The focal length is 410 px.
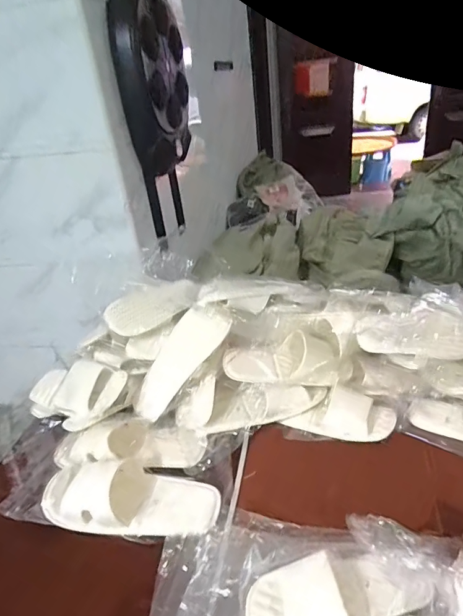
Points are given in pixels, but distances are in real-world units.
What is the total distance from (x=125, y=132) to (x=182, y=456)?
3.861 feet

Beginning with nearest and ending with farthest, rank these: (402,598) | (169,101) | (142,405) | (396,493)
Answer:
(402,598)
(396,493)
(142,405)
(169,101)

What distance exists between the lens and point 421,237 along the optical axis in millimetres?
2181

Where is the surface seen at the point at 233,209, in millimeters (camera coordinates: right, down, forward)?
(12, -632, 2734)

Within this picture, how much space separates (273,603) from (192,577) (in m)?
0.109

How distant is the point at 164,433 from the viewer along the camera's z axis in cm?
76.2

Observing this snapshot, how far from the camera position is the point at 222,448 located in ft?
2.379

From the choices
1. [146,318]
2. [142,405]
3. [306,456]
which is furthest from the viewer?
[146,318]

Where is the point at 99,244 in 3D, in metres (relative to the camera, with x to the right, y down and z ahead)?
(-0.523, -0.249, 1.682)

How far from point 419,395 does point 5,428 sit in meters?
0.861

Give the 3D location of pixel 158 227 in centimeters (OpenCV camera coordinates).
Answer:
(-29.1, -32.0, 168.9)

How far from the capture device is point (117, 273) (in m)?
1.787

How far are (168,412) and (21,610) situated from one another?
359 millimetres

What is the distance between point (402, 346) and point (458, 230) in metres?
1.684

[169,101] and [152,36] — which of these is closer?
[152,36]

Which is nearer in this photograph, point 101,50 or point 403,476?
point 403,476

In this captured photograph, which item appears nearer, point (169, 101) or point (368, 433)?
point (368, 433)

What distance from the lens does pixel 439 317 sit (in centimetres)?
81.2

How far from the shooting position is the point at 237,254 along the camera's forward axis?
2042mm

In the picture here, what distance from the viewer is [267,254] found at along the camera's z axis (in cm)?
204.8

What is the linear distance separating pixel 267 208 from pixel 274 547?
227.7cm

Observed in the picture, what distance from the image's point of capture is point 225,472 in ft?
2.258

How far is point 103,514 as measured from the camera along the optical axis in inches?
24.42
